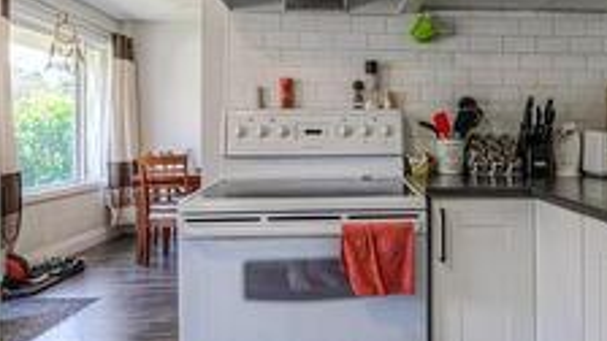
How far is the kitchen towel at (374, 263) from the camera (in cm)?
164.6
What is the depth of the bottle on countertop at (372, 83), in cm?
234.8
